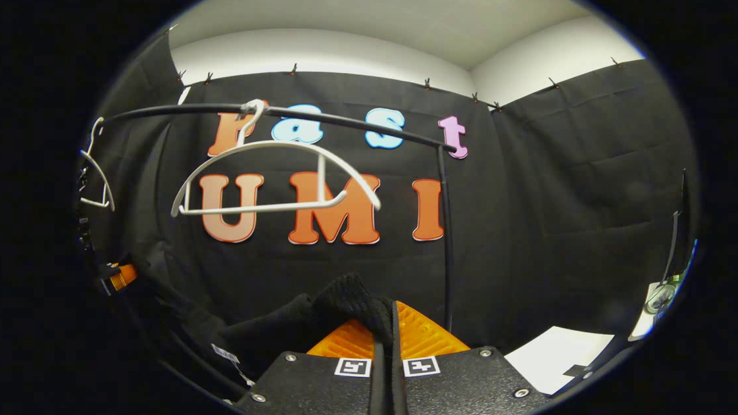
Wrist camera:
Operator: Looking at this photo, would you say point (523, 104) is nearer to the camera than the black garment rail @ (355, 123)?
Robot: no
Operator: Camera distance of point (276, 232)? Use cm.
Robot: 83.4
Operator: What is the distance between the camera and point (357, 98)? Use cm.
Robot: 96.9
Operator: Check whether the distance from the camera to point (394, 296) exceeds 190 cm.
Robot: no
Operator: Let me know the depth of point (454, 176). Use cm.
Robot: 104.1
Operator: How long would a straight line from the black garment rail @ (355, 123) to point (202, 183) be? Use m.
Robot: 0.828
